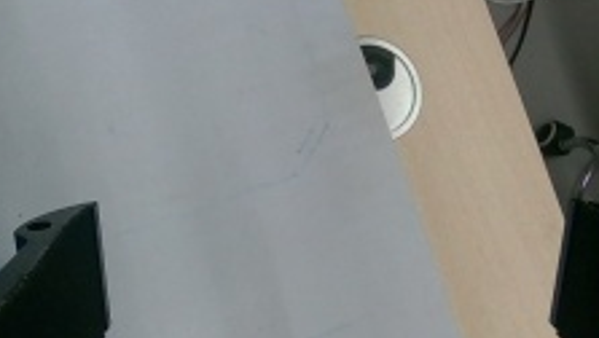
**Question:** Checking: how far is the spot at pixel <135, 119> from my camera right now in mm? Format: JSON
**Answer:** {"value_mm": 253}

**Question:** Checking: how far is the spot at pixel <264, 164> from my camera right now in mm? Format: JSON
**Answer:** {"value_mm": 265}

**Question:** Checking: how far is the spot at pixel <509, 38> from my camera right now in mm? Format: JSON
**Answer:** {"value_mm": 1193}

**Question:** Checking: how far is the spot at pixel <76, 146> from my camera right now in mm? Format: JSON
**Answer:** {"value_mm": 244}

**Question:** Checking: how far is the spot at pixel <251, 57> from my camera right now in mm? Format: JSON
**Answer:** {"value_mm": 272}

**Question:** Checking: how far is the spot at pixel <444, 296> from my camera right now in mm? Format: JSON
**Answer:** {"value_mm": 279}

